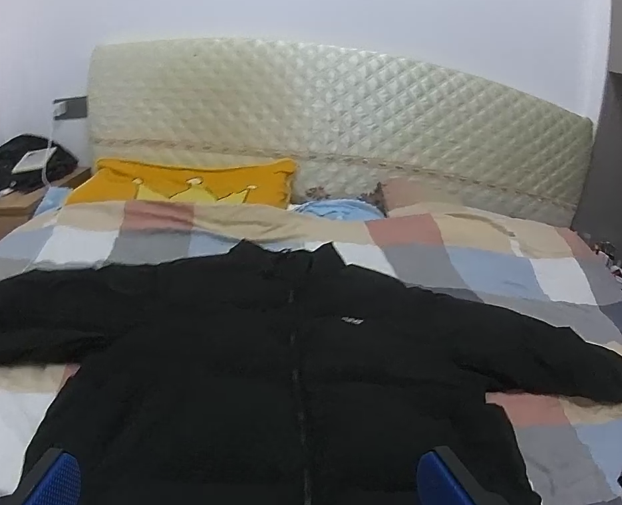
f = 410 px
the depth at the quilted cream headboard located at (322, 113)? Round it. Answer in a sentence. Measured from the camera, the quilted cream headboard located at (322, 113) is 48in away.
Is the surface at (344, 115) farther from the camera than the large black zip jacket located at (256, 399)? yes
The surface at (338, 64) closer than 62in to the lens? yes
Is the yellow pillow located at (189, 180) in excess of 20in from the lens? yes
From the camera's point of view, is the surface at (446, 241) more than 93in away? no
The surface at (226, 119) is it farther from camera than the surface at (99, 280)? yes
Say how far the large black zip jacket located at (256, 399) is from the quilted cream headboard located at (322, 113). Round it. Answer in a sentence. Going straight from the large black zip jacket located at (256, 399) to the quilted cream headboard located at (322, 113) covers 39in.
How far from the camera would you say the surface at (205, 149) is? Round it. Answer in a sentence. Along the camera's viewing axis, the surface at (205, 149) is 49in out.
